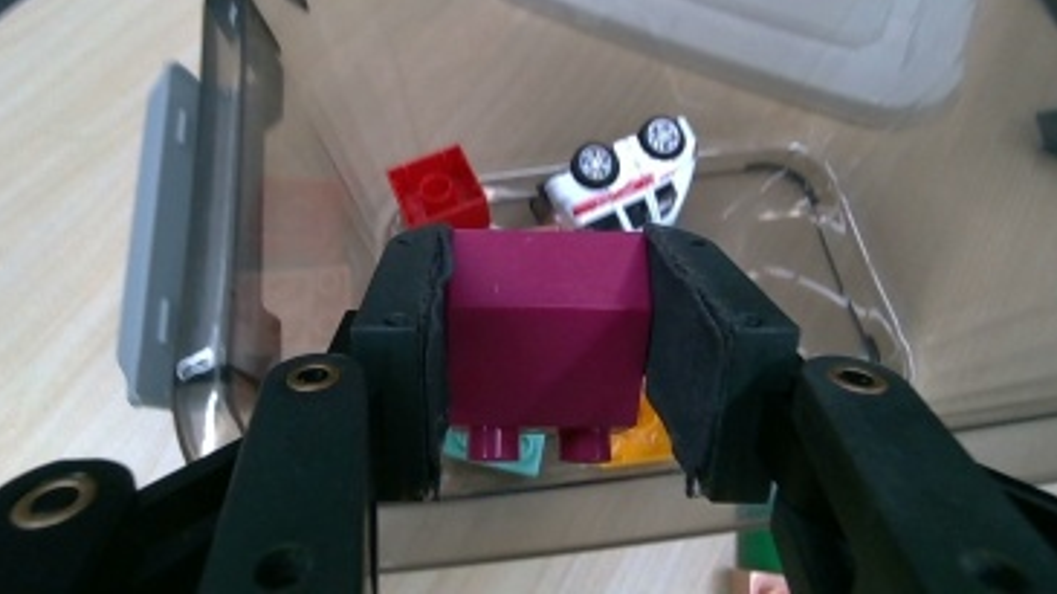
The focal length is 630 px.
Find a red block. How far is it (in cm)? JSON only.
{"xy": [435, 183], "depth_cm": 24.7}
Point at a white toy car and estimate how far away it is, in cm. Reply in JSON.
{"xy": [618, 175], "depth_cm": 22.5}
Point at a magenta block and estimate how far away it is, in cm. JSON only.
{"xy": [548, 325], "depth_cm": 9.3}
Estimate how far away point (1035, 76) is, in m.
0.29
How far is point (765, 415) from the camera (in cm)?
7.5
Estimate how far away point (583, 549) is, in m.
0.10
